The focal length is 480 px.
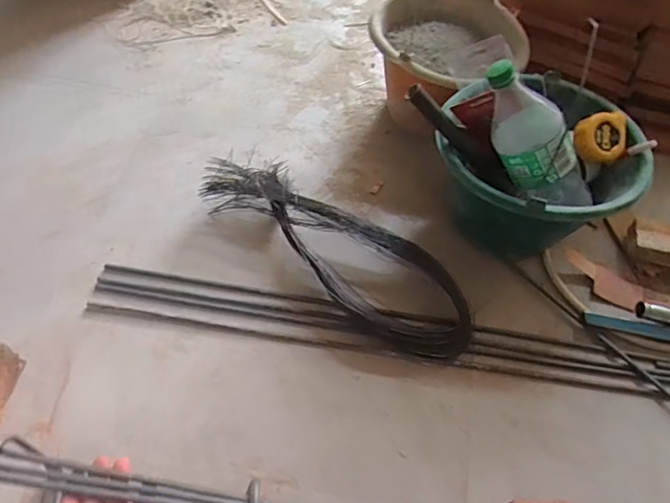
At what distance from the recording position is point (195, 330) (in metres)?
0.669

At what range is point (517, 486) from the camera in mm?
585

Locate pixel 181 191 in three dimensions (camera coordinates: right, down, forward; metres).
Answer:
(-0.257, -0.100, 0.798)

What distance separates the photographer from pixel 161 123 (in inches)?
34.02

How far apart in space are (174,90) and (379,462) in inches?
29.10

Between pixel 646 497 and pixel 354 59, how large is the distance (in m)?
0.863

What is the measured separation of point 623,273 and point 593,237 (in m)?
0.070

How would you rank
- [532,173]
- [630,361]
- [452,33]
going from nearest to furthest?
[532,173], [630,361], [452,33]

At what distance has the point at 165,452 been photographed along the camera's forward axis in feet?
1.930

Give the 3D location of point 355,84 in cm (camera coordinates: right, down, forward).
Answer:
(4.0, -32.6, 93.1)

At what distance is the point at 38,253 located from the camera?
72.2cm

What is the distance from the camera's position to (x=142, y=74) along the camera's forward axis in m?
0.923

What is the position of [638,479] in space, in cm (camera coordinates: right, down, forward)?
(38.2, 28.6, 60.0)

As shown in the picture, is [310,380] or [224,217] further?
[224,217]

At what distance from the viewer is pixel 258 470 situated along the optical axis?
0.572 meters

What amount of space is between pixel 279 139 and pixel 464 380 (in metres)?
0.510

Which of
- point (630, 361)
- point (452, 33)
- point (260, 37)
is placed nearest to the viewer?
point (630, 361)

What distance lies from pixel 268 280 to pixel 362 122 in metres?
0.361

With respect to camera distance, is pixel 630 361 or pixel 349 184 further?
pixel 349 184

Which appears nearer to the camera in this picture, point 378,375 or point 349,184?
point 378,375

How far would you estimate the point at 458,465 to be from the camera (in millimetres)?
590

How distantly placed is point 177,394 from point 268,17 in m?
0.800

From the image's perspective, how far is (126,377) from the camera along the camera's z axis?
63.3 cm
